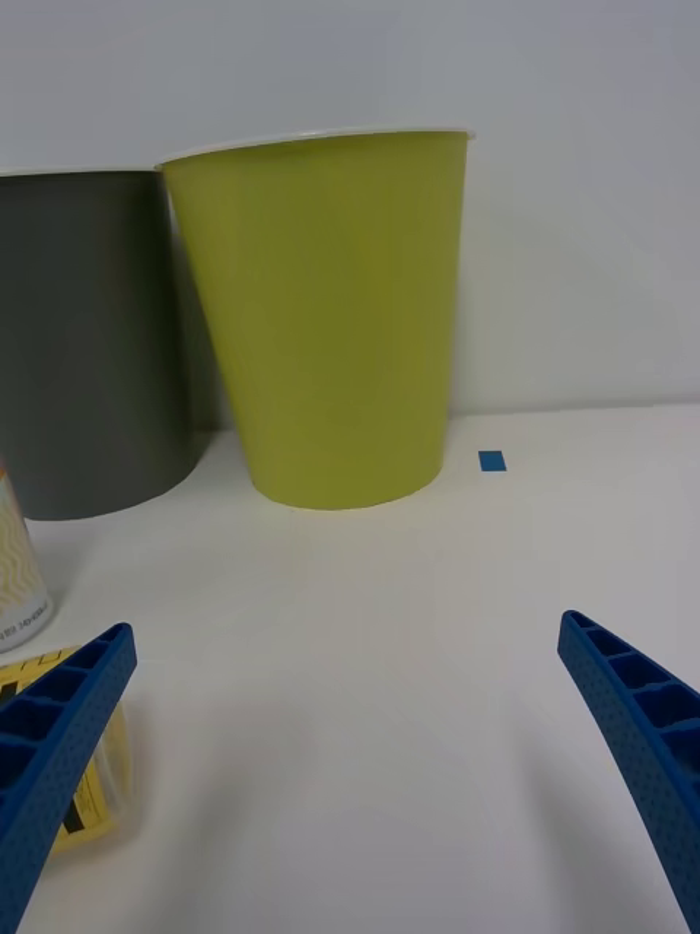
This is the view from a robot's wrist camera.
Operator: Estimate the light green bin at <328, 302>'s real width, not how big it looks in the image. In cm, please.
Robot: The light green bin at <328, 302>: about 16.3 cm.
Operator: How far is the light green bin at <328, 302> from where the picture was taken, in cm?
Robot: The light green bin at <328, 302> sits about 33.2 cm away.
